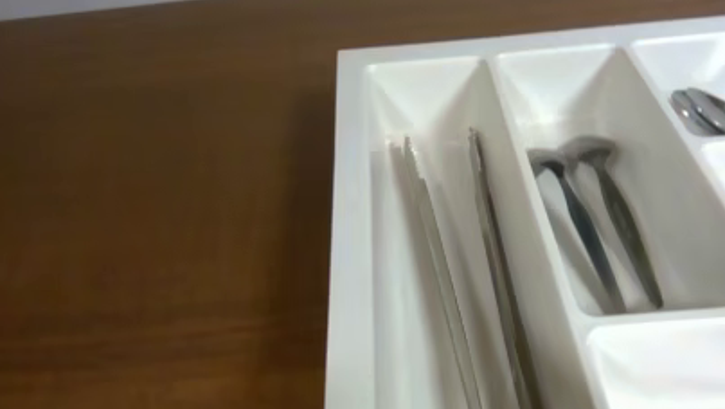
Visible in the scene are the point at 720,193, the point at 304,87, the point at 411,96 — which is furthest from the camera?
the point at 304,87

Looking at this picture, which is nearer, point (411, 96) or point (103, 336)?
point (103, 336)

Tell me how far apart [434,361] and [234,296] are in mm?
110

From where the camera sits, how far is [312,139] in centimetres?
39.6

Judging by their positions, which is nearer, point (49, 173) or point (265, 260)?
point (265, 260)

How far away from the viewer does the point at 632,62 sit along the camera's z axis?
1.106 feet

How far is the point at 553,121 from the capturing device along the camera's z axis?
378 millimetres

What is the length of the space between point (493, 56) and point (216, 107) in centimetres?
20.4

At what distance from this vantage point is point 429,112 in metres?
0.378

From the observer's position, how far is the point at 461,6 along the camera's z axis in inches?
20.39

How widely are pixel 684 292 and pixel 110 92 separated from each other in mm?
423

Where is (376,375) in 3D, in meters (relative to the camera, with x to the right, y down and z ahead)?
(0.005, 0.062, 0.207)

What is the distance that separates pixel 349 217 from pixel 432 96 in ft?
0.455

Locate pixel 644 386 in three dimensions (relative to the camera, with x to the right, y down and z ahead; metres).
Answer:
(0.113, 0.073, 0.224)

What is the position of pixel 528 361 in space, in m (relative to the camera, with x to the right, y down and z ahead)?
(0.073, 0.069, 0.249)

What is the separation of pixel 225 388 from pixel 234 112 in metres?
0.226

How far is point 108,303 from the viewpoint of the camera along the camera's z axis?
0.308 meters

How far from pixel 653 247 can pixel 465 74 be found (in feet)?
0.493

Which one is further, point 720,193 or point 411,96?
point 411,96

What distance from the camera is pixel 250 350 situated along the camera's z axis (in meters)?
0.277

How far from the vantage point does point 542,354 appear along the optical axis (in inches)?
9.41

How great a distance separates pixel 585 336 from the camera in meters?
0.209

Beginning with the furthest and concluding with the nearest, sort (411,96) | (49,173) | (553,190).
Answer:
(49,173), (411,96), (553,190)
